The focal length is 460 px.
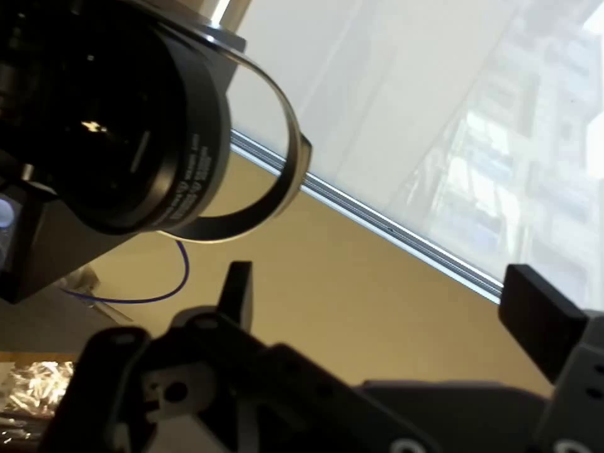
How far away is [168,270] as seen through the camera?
0.94 metres

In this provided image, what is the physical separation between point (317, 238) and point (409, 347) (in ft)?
1.00

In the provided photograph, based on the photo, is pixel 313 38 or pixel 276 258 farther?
pixel 276 258

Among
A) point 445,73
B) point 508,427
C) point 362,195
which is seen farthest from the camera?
point 362,195

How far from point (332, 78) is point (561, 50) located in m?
0.39

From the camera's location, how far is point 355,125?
88.3 centimetres

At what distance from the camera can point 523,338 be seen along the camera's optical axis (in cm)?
14.7

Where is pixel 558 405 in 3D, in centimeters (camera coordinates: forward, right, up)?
(8.1, 4.4, -3.1)

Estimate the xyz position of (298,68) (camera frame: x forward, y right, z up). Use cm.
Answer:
(86.3, -0.7, 29.4)

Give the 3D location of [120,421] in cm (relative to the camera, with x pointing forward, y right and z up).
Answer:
(8.4, -3.3, -3.6)

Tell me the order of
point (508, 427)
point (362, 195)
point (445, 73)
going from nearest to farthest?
1. point (508, 427)
2. point (445, 73)
3. point (362, 195)

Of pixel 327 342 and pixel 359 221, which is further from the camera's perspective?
pixel 327 342

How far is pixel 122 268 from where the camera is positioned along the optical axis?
957mm

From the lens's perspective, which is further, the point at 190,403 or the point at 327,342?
the point at 327,342

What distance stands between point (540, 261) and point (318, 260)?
435mm

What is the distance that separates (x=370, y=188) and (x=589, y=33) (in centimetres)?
44.3

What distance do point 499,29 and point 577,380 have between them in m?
0.85

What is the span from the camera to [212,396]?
11.6cm

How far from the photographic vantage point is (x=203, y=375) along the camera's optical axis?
113mm

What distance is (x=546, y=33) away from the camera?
791mm

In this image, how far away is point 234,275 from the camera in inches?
5.60

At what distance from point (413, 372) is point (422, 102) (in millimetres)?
554

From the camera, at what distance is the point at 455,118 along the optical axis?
2.810ft
